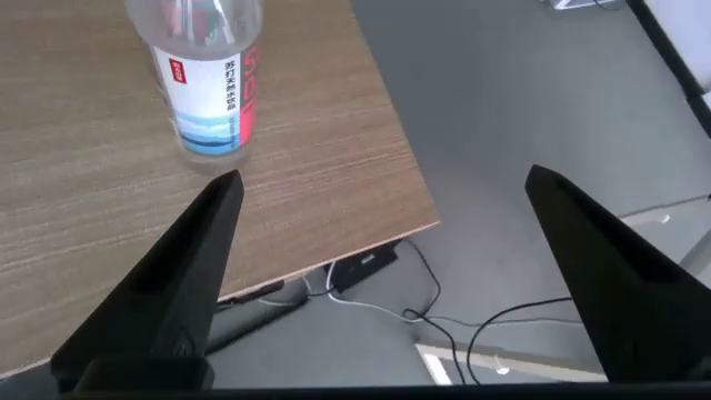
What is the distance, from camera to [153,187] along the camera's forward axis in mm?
294

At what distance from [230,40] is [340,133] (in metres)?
0.177

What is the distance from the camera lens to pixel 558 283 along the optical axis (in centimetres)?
122.3

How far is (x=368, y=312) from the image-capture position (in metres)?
1.007

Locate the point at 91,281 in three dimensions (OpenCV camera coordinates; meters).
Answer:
(-0.192, 0.062, 0.262)

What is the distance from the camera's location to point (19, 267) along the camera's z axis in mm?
252

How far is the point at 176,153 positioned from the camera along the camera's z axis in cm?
30.8

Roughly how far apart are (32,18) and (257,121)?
0.202 m

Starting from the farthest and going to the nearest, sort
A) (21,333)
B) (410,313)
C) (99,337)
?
(410,313) > (21,333) > (99,337)

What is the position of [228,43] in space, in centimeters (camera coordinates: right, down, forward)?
(-6.6, -8.1, 19.1)

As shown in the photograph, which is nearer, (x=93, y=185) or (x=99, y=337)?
(x=99, y=337)

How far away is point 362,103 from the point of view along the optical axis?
377 millimetres

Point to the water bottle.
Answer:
(206, 78)

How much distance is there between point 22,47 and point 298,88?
22.7cm

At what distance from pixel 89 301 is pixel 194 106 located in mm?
163

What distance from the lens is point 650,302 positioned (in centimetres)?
7.3

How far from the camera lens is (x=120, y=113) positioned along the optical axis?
0.304 m
